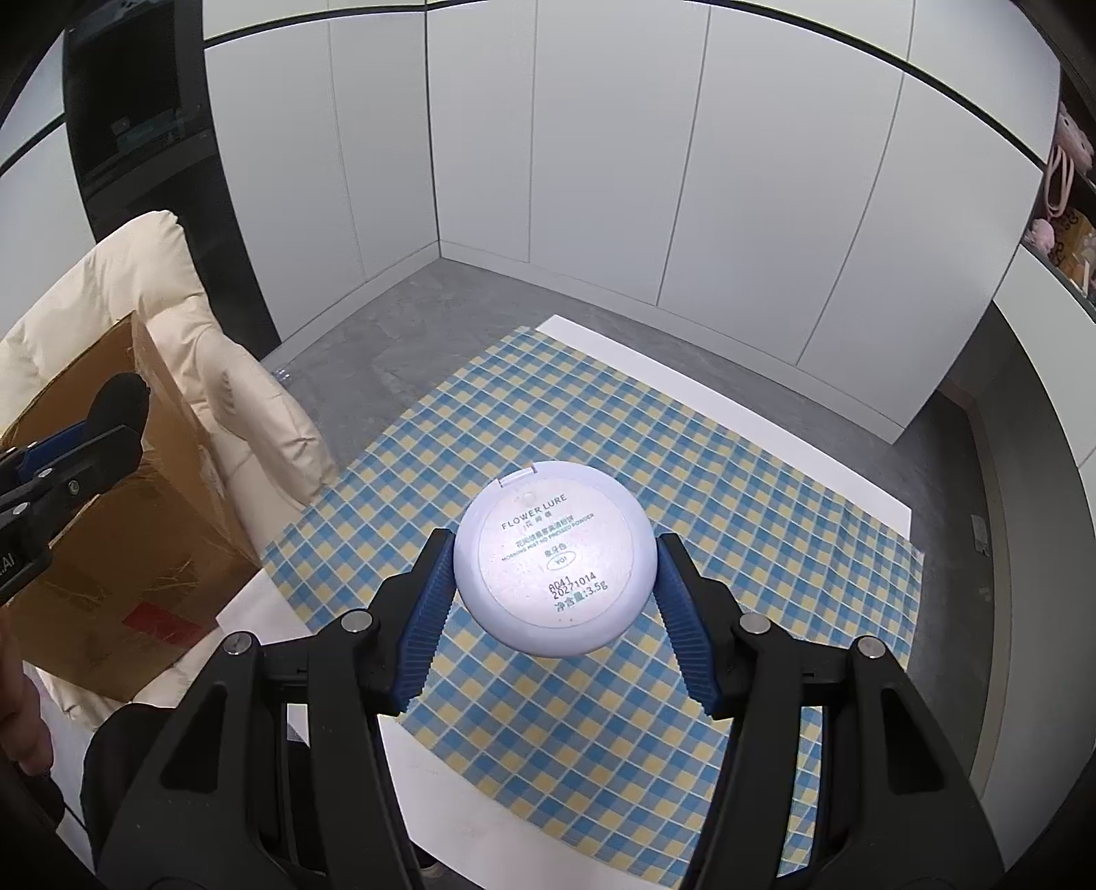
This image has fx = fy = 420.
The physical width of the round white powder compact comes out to 5.5 cm.
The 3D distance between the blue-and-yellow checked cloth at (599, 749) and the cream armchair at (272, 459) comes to 40.3 cm.
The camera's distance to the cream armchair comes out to 36.8 cm.
